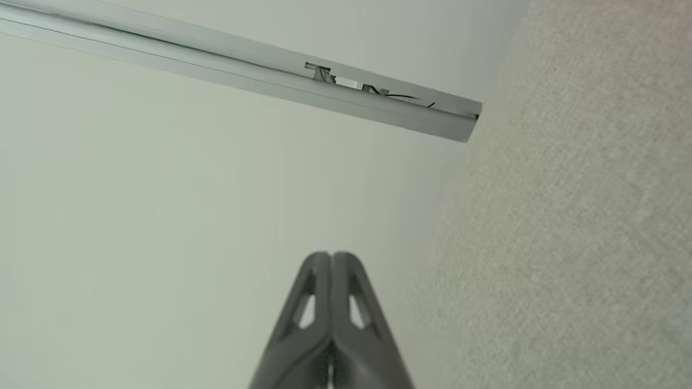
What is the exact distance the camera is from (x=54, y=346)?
93.7 cm

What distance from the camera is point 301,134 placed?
727 mm

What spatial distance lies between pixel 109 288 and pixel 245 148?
400mm

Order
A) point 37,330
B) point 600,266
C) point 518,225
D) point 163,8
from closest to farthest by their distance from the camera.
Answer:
point 600,266
point 518,225
point 163,8
point 37,330

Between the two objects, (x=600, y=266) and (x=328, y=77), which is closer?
(x=600, y=266)

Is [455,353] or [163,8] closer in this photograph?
[455,353]

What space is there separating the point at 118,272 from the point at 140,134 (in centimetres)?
28.5

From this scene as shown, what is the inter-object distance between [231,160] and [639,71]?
1.994ft

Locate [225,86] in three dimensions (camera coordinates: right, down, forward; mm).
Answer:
(-170, -153, 689)

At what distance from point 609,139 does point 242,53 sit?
0.545 metres

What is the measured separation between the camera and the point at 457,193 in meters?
0.408

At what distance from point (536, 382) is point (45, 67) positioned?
72.8 cm

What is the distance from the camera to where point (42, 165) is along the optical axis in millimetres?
741

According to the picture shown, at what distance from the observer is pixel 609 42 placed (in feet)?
0.818

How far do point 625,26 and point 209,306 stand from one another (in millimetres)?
821

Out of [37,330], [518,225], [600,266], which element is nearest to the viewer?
[600,266]

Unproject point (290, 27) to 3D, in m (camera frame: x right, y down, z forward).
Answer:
(-0.074, -0.222, 0.656)

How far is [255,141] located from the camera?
0.730m

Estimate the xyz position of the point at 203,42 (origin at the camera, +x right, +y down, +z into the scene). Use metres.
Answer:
(-0.194, -0.207, 0.663)

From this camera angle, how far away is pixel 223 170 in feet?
2.468

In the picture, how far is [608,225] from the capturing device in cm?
21.3

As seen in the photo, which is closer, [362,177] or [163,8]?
[163,8]

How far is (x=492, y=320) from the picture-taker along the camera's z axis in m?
0.288
